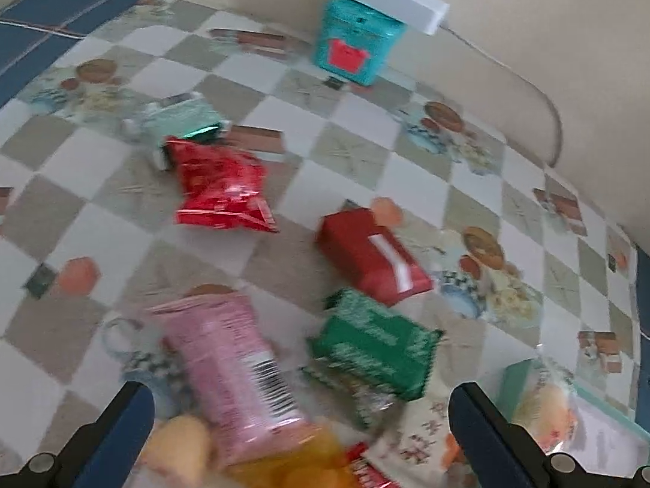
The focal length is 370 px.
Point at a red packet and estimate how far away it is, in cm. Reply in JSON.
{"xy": [222, 179], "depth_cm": 22.8}
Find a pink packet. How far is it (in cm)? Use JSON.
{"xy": [235, 377], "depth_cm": 18.9}
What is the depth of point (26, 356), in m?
0.194
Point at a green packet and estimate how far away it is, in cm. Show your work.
Pixel: (365, 340)
Edge pixels: (360, 376), (392, 310)
Apparent size = sqrt((392 - 360)**2 + (376 - 310)**2) = 73 px
Actual size ~ 4.3 cm
Distance = focal length * actual size / apparent size = 370 * 4.3 / 73 = 21.8 cm
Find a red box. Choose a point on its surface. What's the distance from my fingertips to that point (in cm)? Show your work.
Where the fingertips would meet: pixel (297, 378), depth ~ 13.1 cm
Red box: pixel (365, 250), depth ~ 24.0 cm
Ahead = object depth - fingertip depth = 24.0 - 13.1 = 10.9 cm
Right of the fingertips ~ 4.4 cm
Down from the fingertips ~ -5.6 cm
Total distance = sqrt(ahead**2 + right**2 + down**2) = sqrt(10.9**2 + 4.4**2 + (-5.6)**2) = 13.0 cm
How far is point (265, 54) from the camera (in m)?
0.354
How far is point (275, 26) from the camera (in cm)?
38.2
